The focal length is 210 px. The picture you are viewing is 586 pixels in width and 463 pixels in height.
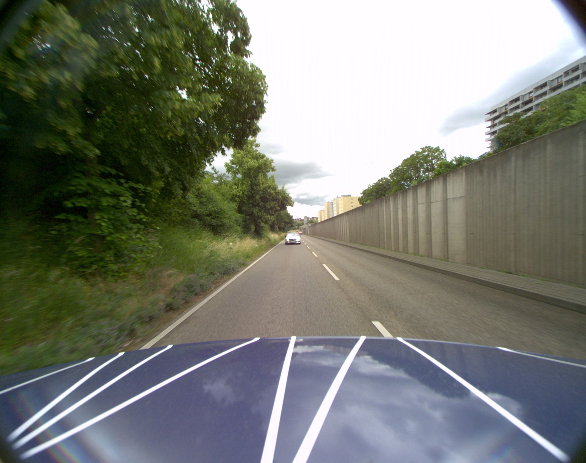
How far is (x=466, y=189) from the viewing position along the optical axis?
6.71m

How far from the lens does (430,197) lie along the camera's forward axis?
27.9 feet

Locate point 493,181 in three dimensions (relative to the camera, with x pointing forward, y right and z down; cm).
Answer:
(581, 562, -146)

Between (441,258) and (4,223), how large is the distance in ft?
41.9

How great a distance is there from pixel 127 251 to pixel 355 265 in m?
8.46

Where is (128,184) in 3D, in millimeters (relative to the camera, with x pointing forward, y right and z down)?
(7045, -5660, -1701)

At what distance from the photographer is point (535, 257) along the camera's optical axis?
4.88 m

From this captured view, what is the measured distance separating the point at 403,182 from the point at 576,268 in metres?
69.0

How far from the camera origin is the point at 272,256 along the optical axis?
46.2 feet

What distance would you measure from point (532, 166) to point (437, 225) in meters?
3.54

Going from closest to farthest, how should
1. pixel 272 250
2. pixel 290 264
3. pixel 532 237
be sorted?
1. pixel 532 237
2. pixel 290 264
3. pixel 272 250

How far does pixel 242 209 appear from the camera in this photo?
21.3 meters

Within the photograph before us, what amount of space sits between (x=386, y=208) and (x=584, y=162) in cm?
871

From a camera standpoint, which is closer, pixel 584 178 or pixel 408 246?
pixel 584 178

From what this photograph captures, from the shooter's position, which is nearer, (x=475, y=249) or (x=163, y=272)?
(x=163, y=272)

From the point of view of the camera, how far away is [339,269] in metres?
8.76

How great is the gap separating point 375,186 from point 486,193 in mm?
80171

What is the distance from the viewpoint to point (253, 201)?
2263 cm

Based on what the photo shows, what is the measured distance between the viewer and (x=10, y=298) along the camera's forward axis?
310cm

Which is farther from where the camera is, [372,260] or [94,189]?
[372,260]

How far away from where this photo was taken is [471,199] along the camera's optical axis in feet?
21.5

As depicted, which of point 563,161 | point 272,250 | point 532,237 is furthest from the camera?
point 272,250

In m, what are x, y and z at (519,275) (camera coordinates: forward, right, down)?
(5.24, 5.73, 1.07)
